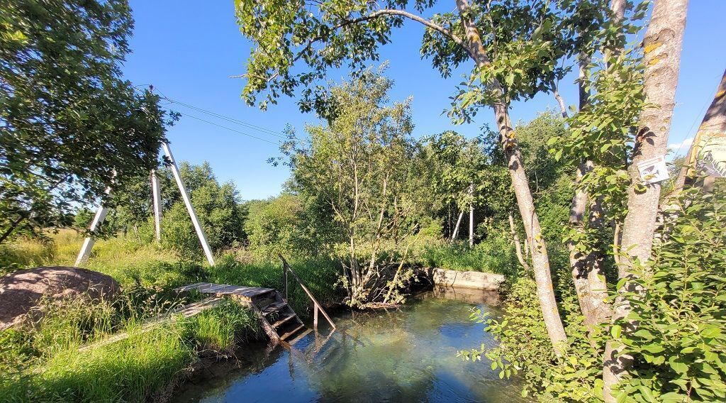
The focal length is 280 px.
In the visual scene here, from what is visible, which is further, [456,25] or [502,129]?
[456,25]

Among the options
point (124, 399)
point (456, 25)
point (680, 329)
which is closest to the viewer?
point (680, 329)

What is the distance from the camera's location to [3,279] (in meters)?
4.55

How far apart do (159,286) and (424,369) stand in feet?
21.8

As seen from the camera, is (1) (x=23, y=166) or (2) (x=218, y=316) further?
(2) (x=218, y=316)

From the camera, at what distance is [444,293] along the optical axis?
11.6 metres

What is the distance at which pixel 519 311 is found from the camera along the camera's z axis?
403cm

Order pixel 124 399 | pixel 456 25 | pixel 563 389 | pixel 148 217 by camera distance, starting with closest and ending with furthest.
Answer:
1. pixel 563 389
2. pixel 456 25
3. pixel 124 399
4. pixel 148 217

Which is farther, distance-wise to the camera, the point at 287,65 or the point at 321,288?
the point at 321,288

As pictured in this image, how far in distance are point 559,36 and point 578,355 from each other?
3.11m

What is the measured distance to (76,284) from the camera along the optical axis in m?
4.90

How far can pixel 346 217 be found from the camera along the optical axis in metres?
9.04

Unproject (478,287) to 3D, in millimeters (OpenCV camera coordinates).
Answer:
(4829, 3589, 11828)

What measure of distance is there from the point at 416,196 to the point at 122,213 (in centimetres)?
1903

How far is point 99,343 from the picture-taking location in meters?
4.27

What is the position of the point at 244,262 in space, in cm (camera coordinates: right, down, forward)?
(-454, 235, 1086)

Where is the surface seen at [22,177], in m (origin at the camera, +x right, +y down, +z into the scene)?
(-3.81, -0.27, 3.18)

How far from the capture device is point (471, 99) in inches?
84.7

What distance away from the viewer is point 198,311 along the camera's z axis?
595cm

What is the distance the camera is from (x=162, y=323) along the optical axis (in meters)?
5.11

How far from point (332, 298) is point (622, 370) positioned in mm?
8590

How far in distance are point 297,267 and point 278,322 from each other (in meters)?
2.97

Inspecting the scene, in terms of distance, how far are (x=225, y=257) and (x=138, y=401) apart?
7.32 meters
